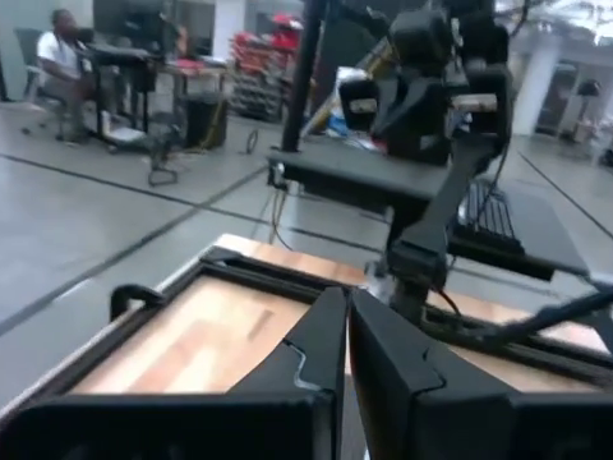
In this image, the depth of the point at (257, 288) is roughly 72.5 centimetres.
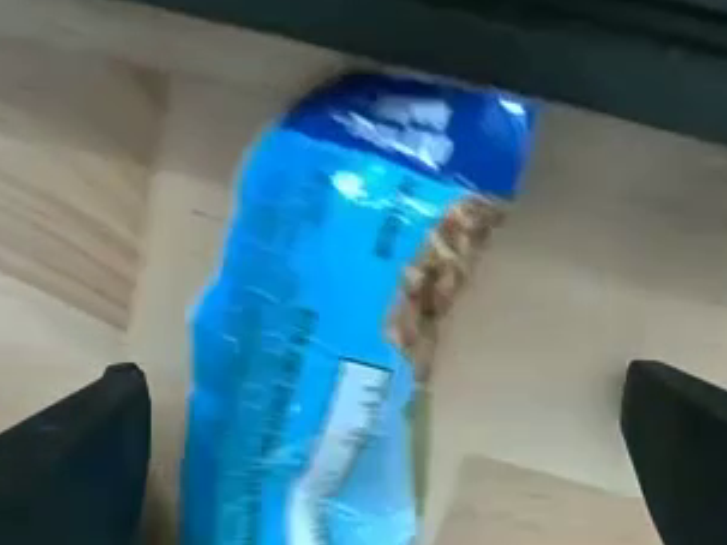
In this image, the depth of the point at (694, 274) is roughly 10.8 centimetres.
